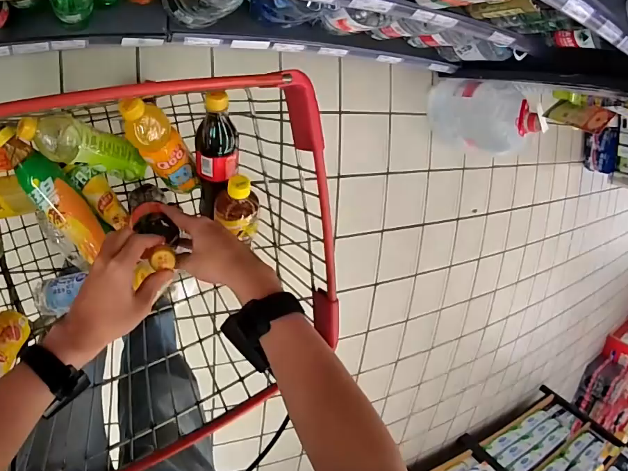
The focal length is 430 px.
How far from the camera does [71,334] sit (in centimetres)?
36.1

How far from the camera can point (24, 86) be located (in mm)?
857

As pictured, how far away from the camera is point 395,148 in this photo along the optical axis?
1.479 metres

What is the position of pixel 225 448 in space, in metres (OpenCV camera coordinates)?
(-0.327, 0.926, 1.674)

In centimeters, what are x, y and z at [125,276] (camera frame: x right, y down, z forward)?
(-18.6, 4.3, 40.0)

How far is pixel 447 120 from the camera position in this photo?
55.00 inches

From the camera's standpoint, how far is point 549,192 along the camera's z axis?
216.7 cm

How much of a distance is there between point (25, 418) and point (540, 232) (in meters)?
2.458

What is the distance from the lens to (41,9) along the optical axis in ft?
2.166

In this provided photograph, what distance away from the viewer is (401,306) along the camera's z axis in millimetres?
1731

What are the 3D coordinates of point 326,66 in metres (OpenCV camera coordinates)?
(0.056, -0.498, 1.227)

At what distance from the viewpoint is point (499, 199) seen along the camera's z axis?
74.64 inches

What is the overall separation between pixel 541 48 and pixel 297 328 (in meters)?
1.142

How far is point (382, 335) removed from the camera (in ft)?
5.716
